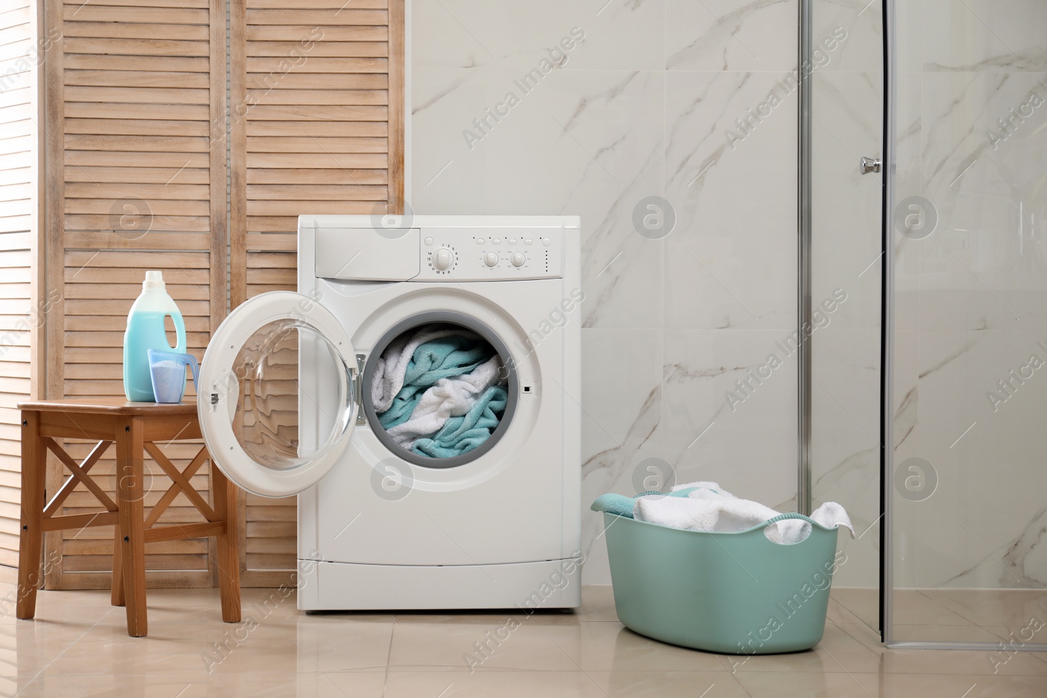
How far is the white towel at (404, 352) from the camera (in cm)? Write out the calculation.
Edge pixels: (375, 410), (475, 333)
Physical size ≈ 30.6 cm
Size in pixels = √((475 - 375)² + (410 - 333)²) = 126 px
Focal length ≈ 780 px
Distance from the camera = focal length × physical size / size in pixels = 780 × 30.6 / 126 = 189.4 cm
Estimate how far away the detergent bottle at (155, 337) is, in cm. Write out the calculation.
Edge pixels: (154, 270), (154, 400)
Physical size ≈ 30.4 cm
Size in pixels = 400 - 270 = 130 px
Distance from the camera = focal length × physical size / size in pixels = 780 × 30.4 / 130 = 182.4 cm
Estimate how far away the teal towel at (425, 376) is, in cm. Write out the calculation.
Edge pixels: (381, 423), (489, 344)
Physical size ≈ 32.6 cm
Size in pixels = √((489 - 381)² + (423 - 344)²) = 134 px
Distance from the camera = focal length × physical size / size in pixels = 780 × 32.6 / 134 = 189.8 cm
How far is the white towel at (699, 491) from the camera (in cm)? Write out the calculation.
Edge pixels: (670, 492), (728, 492)
Physical size ≈ 13.6 cm
Size in pixels = 728 - 670 = 58 px
Distance from the camera = focal length × physical size / size in pixels = 780 × 13.6 / 58 = 182.9 cm
